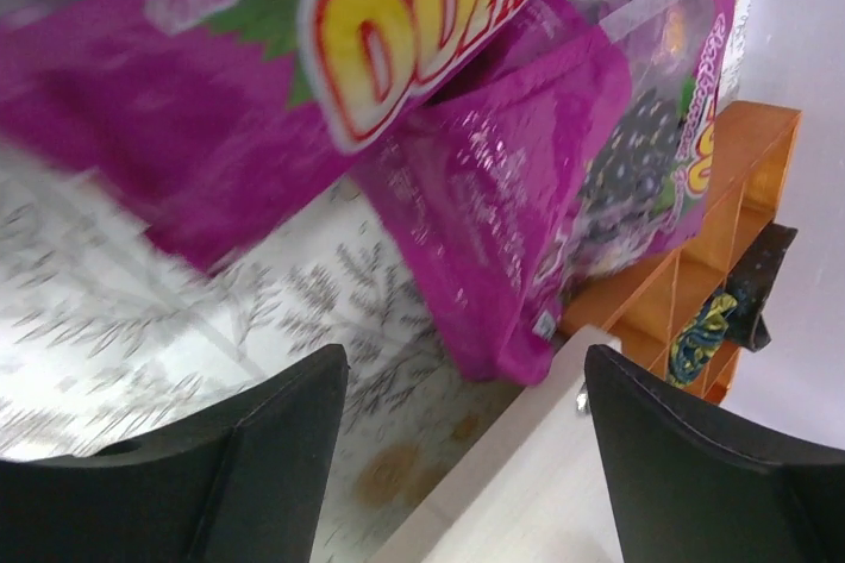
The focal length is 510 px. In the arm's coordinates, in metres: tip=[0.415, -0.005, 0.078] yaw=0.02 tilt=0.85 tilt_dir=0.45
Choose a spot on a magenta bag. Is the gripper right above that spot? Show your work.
Magenta bag: at (533, 181)
Where the gripper would land: (345, 270)
Offset right in the picture: about 0.023 m
Offset up in the picture: about 0.046 m
Picture right, in the arm's axes = (cos(yaw), sin(yaw)) = (cos(0.02), sin(0.02)) = (1.000, 0.020)
Picture up, in the arm's axes = (-sin(yaw), cos(yaw)) = (-0.020, 1.000)
Move = offset right * picture right + offset up * picture up = 0.023 * (1.000, 0.020) + 0.046 * (-0.020, 1.000) = (0.022, 0.046) m
New position = tip + move = (0.415, -0.005) + (0.022, 0.046) = (0.437, 0.041) m
Distance to move = sqrt(0.022^2 + 0.046^2) = 0.051 m
Lined up (within 0.02 m)? 0.051 >= 0.02, so no
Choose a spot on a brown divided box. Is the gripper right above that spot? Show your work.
Brown divided box: at (628, 294)
Where the gripper would land: (345, 270)
Offset right in the picture: about 0.131 m
Offset up in the picture: about -0.048 m
Picture right, in the arm's axes = (cos(yaw), sin(yaw)) = (cos(0.02), sin(0.02)) = (1.000, 0.020)
Picture up, in the arm's axes = (-sin(yaw), cos(yaw)) = (-0.020, 1.000)
Move = offset right * picture right + offset up * picture up = 0.131 * (1.000, 0.020) + (-0.048) * (-0.020, 1.000) = (0.132, -0.045) m
New position = tip + move = (0.415, -0.005) + (0.132, -0.045) = (0.547, -0.050) m
Distance to move = sqrt(0.132^2 + (-0.045)^2) = 0.139 m
Lined up (within 0.02 m)? 0.139 >= 0.02, so no
